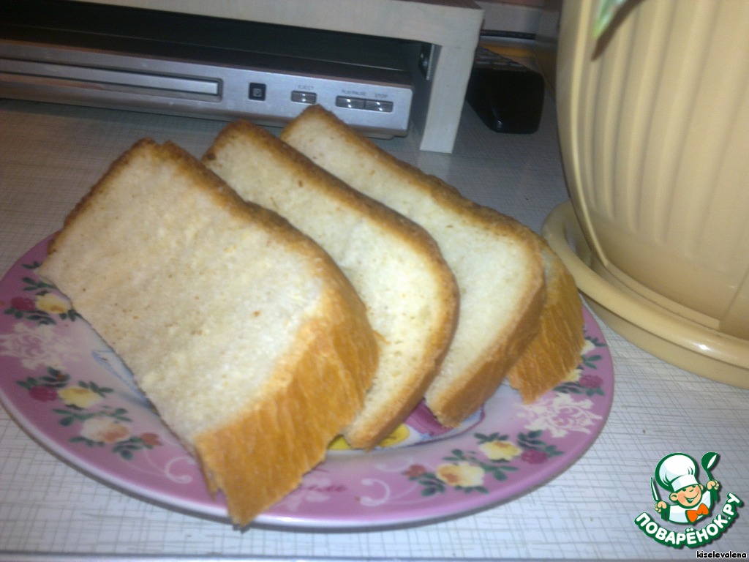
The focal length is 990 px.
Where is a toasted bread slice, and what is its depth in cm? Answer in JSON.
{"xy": [219, 319], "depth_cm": 35.0}
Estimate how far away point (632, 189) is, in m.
0.375
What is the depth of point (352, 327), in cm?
34.0
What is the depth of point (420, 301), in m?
0.364
